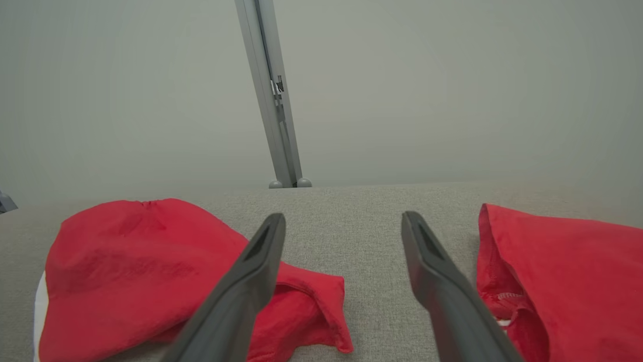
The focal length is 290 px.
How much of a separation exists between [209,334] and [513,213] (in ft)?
0.957

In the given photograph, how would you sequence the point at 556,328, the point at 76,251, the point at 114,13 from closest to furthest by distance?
the point at 556,328 < the point at 76,251 < the point at 114,13

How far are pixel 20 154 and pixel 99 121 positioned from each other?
34.6 cm

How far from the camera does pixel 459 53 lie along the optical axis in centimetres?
58.4

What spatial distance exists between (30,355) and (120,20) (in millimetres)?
682

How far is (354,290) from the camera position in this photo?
25.8 centimetres

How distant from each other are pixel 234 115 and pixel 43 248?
0.448 meters

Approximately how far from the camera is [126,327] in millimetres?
216

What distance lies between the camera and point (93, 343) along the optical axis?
0.703 feet

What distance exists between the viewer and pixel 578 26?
519 mm

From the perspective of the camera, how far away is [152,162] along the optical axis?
82.8 centimetres

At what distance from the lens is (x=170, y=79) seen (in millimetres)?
708

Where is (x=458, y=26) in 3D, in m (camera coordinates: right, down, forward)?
(0.269, -0.304, 0.562)

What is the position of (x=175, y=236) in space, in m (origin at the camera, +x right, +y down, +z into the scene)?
(-0.141, 0.054, 0.285)

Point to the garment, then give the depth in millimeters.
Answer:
(141, 278), 243 millimeters

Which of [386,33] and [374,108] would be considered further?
[374,108]

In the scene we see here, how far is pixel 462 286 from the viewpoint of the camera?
0.224ft

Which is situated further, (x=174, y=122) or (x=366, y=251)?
(x=174, y=122)
